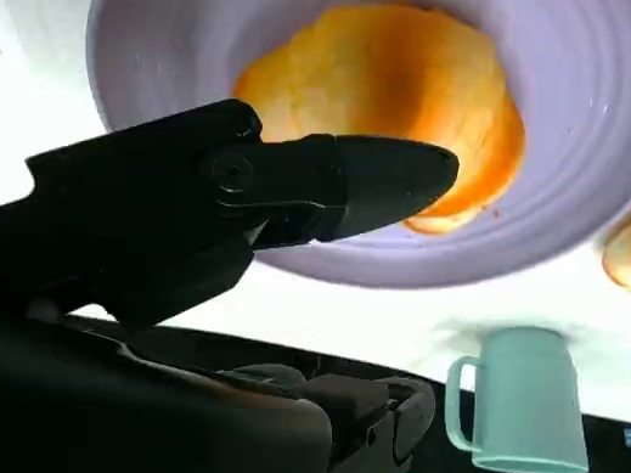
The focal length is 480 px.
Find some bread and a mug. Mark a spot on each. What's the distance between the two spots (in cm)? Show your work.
Bread: pixel (377, 69), depth ≈ 13.2 cm
Mug: pixel (528, 428), depth ≈ 31.8 cm
Offset in the image plane ≈ 19.1 cm
Depth offset = 31.8 - 13.2 = 18.6 cm
Straight-line distance = √(offset in the image plane² + depth offset²) = √(19.1² + 18.6²) = 26.7 cm
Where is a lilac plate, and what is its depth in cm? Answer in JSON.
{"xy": [596, 67], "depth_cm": 15.0}
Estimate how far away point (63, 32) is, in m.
0.170
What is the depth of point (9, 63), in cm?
18.5
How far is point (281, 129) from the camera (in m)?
0.148
